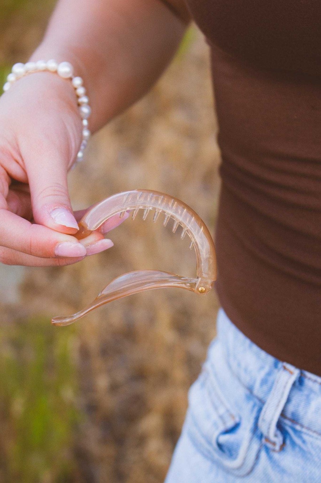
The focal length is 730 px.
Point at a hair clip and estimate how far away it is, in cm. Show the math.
Location: (149, 276)
Edge pixels: (51, 320), (206, 227)
Apparent size = √((206 - 51)² + (320 - 227)²) = 181 px
Physical size ≈ 11.4 cm
Depth = focal length × physical size / apparent size = 730 × 11.4 / 181 = 46.0 cm
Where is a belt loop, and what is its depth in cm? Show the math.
Location: (277, 405)
Edge pixels: (267, 444), (288, 364)
Apparent size = √((288 - 267)² + (444 - 364)²) = 83 px
Physical size ≈ 5.3 cm
Depth = focal length × physical size / apparent size = 730 × 5.3 / 83 = 46.6 cm
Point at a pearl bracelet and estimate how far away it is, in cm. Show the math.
Location: (63, 74)
Edge pixels: (30, 62), (90, 134)
Apparent size = √((90 - 30)² + (134 - 62)²) = 94 px
Physical size ≈ 6.4 cm
Depth = focal length × physical size / apparent size = 730 × 6.4 / 94 = 49.7 cm
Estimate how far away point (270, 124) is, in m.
0.474
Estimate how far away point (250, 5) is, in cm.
43.5
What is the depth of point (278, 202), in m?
0.477
